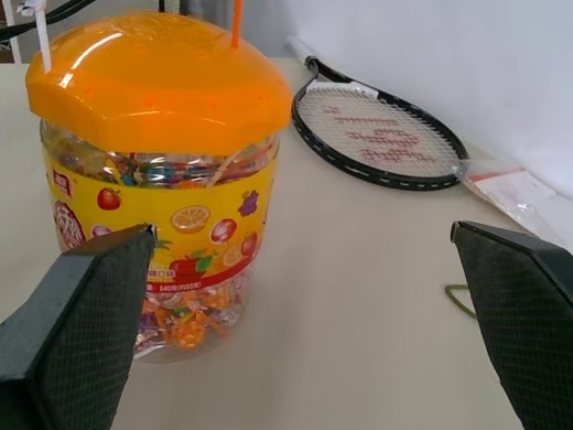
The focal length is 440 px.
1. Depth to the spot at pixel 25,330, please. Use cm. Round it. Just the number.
6
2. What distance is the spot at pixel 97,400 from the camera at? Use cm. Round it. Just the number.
7
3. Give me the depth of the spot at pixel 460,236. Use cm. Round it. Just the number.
10
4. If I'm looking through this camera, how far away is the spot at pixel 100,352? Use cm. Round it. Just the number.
7
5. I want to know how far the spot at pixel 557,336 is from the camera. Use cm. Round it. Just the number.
7
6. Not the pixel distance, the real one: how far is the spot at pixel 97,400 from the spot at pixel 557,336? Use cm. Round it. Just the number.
7
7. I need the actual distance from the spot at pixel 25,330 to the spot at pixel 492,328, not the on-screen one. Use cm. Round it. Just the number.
8
